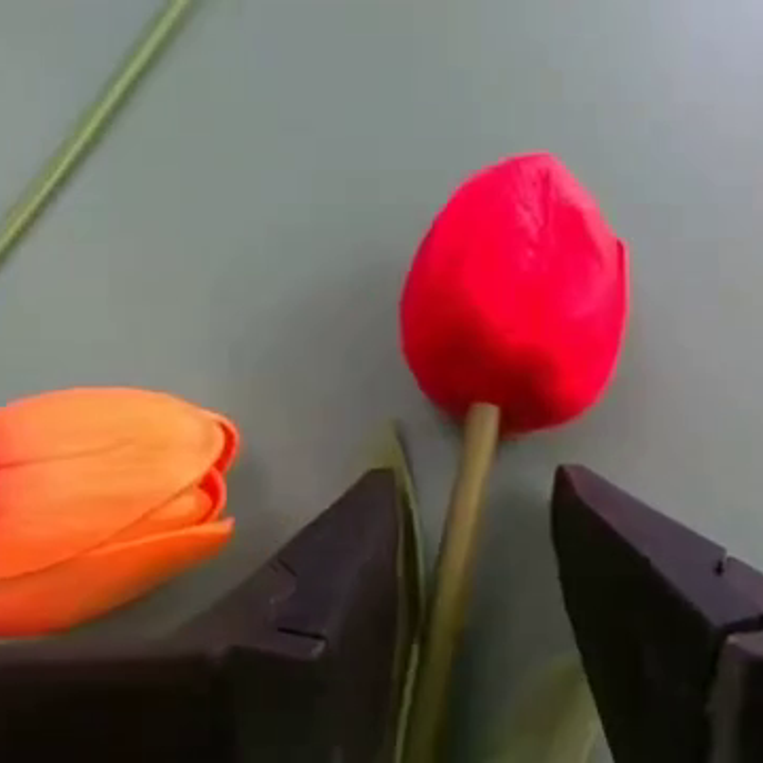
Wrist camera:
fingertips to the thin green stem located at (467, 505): 0.6 inches
